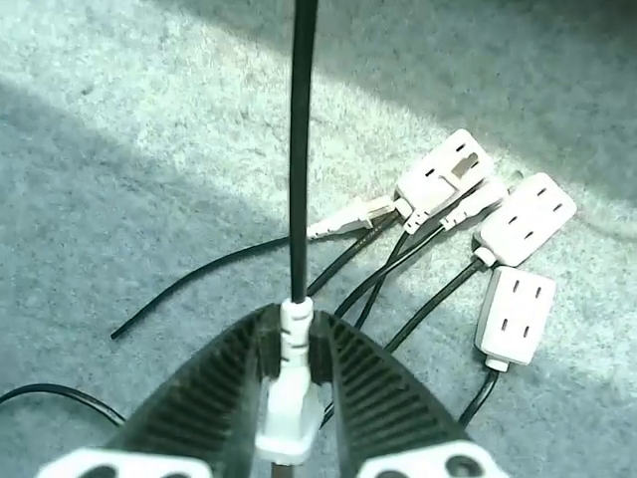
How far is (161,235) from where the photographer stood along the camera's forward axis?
0.879 feet

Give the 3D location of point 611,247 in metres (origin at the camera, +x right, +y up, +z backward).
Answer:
(0.164, -0.005, -0.262)

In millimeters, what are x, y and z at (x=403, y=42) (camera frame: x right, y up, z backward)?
(45, 120, -274)

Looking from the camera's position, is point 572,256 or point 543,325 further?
point 572,256

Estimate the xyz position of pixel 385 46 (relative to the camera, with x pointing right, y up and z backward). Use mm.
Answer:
(34, 118, -274)

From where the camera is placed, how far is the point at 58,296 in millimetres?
267

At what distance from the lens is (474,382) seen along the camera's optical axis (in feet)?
0.841

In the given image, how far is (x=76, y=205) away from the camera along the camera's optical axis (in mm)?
271

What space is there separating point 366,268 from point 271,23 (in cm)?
16.1

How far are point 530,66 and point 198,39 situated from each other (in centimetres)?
20.3

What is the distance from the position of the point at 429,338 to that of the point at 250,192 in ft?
0.445

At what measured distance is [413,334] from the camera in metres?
0.260

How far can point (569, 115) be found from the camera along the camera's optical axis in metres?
0.268

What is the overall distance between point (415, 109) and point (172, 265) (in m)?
0.173

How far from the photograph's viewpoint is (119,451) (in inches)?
3.01

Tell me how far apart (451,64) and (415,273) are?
0.128 meters

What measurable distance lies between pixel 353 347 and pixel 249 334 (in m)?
0.026

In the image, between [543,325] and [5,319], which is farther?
[5,319]

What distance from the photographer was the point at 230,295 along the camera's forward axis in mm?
264

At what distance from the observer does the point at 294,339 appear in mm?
121
